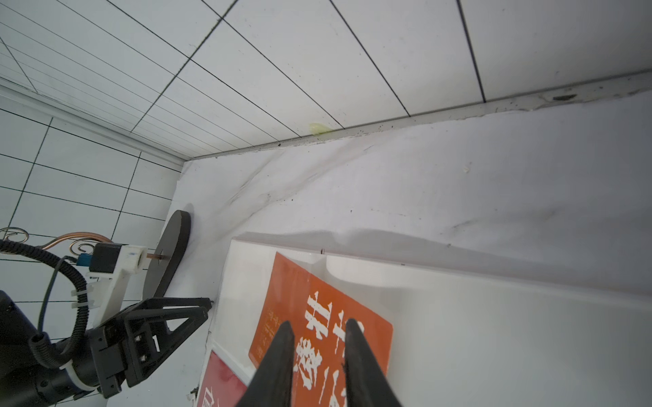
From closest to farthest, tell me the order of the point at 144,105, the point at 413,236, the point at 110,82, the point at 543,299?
the point at 543,299
the point at 413,236
the point at 110,82
the point at 144,105

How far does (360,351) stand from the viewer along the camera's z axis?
7.4cm

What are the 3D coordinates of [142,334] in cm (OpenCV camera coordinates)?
(-19.3, 13.6, 25.3)

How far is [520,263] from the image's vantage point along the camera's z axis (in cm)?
12.1

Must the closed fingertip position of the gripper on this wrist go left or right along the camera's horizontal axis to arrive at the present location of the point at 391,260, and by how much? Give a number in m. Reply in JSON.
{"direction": "right", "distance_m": 0.055}

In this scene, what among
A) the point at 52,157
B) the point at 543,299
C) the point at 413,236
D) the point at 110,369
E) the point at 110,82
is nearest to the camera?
the point at 543,299

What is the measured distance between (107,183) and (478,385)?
0.794m

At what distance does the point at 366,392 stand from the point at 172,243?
1.721ft

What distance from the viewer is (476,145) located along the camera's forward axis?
0.510 ft

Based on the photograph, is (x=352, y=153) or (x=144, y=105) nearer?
(x=352, y=153)

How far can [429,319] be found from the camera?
14.0cm

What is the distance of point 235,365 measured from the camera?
9.92 inches

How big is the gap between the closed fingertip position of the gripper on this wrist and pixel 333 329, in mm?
87

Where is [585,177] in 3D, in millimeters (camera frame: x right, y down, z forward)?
(137, -12, 116)

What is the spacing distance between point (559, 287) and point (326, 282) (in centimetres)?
14.4

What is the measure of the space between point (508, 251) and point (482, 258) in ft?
0.042

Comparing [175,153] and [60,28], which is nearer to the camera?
[60,28]

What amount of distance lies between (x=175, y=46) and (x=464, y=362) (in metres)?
0.317

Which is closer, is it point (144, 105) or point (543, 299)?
point (543, 299)

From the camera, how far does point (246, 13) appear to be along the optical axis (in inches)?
6.13

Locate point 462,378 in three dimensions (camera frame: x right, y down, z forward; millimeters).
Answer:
(78, 88, 122)

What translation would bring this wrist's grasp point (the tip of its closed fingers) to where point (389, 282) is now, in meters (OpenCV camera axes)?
(0.051, 0.002, 0.068)

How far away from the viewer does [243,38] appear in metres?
0.178

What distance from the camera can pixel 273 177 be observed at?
1.048 feet

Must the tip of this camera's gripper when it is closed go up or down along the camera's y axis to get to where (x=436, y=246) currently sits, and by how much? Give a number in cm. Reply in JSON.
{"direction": "up", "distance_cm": 2.4}

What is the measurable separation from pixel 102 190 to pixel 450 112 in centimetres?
77.0

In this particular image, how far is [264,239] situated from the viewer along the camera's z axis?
0.294 meters
